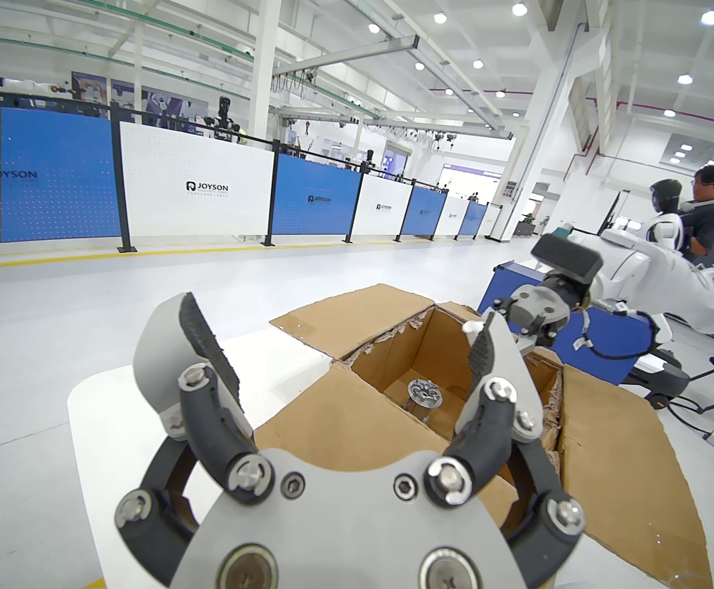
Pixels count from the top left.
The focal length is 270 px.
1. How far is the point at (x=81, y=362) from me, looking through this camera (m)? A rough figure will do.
1.17 m
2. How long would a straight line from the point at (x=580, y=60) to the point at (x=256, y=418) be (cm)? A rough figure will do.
926 cm
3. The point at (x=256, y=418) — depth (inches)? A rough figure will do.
16 in
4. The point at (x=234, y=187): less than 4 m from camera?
yes
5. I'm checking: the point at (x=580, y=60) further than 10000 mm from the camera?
no
